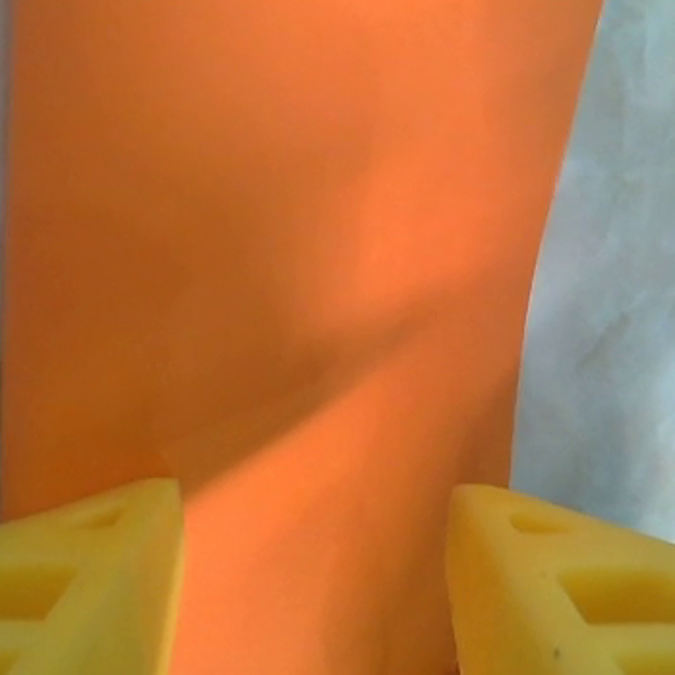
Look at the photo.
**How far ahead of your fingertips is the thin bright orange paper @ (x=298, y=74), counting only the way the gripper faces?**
approximately 2.2 centimeters

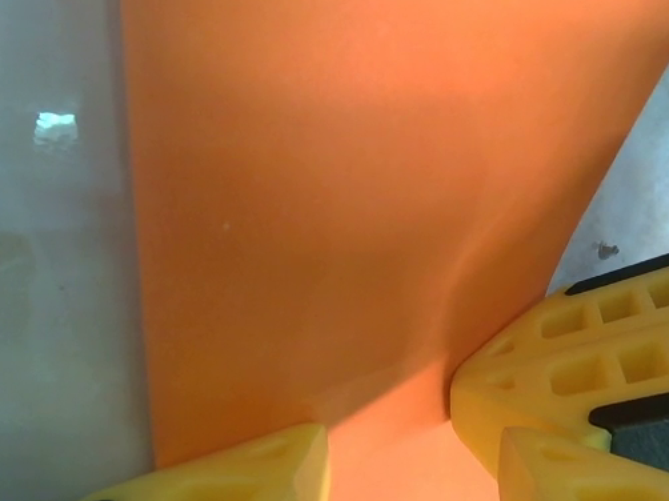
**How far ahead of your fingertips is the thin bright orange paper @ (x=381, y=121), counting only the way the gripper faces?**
approximately 1.9 centimeters

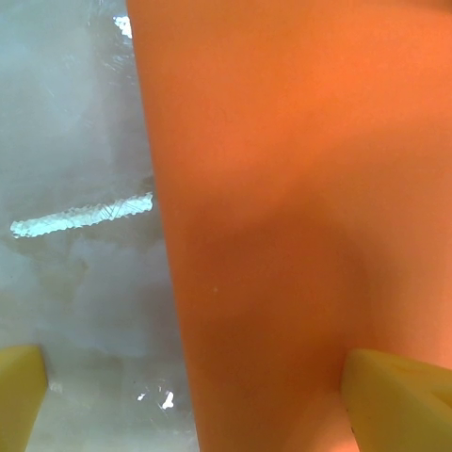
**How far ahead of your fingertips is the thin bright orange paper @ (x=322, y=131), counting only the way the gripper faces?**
approximately 1.6 centimeters

